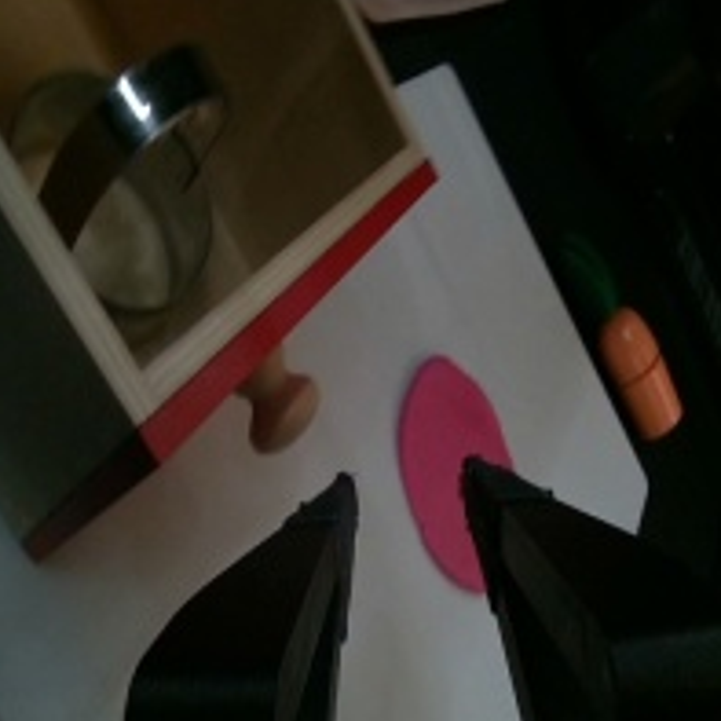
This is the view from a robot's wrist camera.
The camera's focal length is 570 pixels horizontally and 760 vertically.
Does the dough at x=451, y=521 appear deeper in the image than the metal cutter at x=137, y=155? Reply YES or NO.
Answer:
YES
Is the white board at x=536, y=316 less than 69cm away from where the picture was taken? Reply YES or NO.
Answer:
YES
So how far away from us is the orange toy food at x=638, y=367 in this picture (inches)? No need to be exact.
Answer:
around 16in
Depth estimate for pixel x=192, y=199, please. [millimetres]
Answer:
around 171mm
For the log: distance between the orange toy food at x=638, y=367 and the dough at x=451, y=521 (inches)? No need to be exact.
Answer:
around 9in
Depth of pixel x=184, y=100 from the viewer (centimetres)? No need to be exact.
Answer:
around 13cm
